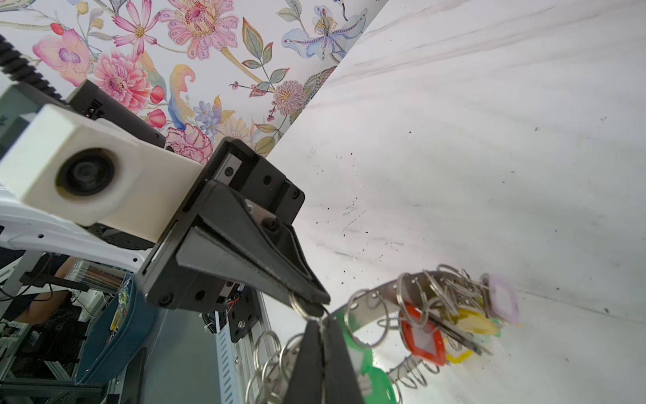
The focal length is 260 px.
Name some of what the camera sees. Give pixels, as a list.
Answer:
- keys (449, 331)

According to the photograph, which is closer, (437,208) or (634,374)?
(634,374)

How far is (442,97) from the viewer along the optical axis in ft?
1.289

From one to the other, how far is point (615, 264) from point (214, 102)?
2.356 feet

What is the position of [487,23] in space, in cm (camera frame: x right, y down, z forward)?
(25.3, -25.9, 39.4)

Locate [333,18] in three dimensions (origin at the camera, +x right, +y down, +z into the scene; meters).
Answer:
(0.027, -0.443, 0.656)

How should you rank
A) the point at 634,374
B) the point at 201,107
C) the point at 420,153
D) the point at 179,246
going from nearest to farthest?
1. the point at 179,246
2. the point at 634,374
3. the point at 420,153
4. the point at 201,107

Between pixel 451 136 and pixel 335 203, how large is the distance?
0.198 metres

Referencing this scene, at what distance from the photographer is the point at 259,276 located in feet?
0.416

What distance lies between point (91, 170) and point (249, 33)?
62.3 centimetres

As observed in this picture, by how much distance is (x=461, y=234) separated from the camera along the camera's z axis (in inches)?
11.61

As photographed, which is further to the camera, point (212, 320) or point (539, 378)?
point (212, 320)

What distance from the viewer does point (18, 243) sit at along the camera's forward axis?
28.0 cm

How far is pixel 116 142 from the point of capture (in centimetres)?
10.0

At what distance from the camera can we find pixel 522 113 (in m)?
0.304

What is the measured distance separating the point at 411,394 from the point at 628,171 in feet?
0.877

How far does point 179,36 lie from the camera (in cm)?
55.3

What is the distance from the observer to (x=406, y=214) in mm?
350
